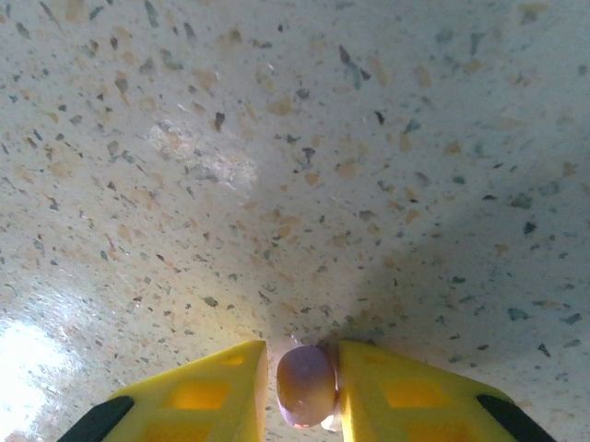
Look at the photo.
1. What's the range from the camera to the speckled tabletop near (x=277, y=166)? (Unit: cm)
roughly 7.0 cm
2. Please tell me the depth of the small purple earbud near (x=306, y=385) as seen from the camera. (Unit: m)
roughly 0.086 m
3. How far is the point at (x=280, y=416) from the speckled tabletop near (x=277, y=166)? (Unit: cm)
roughly 8.5 cm
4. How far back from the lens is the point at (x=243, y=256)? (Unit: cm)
roughly 8.3 cm
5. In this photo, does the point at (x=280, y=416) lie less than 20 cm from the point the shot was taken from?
yes
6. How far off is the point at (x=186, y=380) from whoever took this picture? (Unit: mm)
roughly 70 mm
